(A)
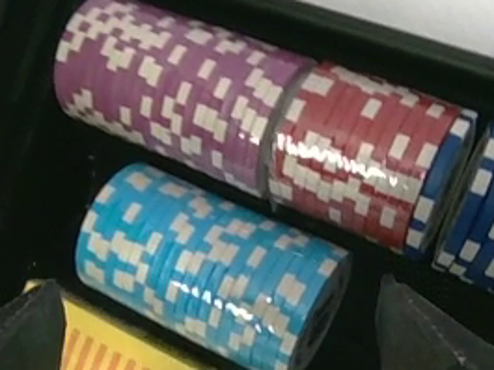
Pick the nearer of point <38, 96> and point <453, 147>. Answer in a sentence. Point <453, 147> is nearer the lens.
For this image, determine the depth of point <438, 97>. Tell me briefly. Depth: 189 millimeters.
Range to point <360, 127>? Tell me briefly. About 173 millimeters.
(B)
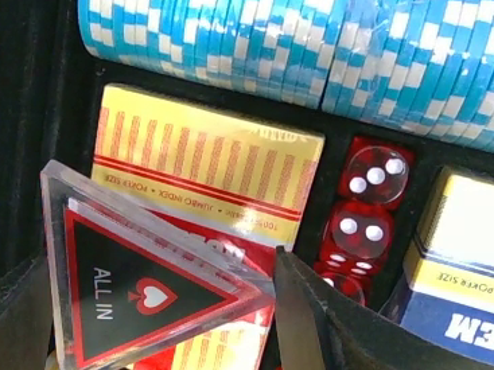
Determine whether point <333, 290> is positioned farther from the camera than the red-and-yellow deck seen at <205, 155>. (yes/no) no
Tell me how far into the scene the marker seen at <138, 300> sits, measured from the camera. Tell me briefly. 136 millimeters from the camera.
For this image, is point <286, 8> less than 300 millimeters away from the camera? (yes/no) yes
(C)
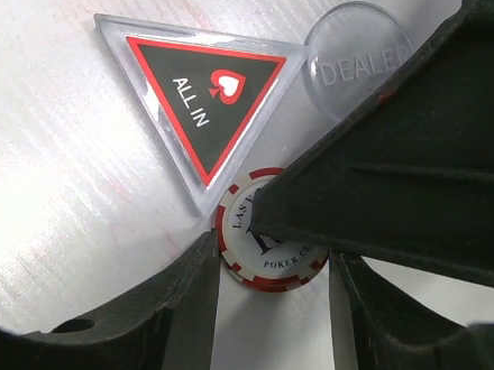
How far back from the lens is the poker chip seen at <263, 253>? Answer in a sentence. That's 147 millimeters.
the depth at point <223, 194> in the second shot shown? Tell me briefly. 153 millimeters.
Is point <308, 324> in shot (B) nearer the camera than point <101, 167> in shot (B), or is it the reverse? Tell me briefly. Going with point <308, 324> in shot (B).
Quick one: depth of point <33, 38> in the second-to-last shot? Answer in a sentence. It's 144 millimeters away.
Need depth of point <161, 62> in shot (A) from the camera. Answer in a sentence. The camera is 193 millimeters from point <161, 62> in shot (A).
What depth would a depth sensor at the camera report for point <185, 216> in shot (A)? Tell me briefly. Looks like 193 millimeters.
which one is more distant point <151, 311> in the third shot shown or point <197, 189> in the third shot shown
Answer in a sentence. The more distant is point <197, 189> in the third shot shown.
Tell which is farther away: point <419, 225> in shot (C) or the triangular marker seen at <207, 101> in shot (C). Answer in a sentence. The triangular marker seen at <207, 101> in shot (C) lies farther out.
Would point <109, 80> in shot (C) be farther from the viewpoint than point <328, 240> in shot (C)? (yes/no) yes
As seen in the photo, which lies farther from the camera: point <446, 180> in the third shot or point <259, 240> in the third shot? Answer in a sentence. Point <259, 240> in the third shot is further.
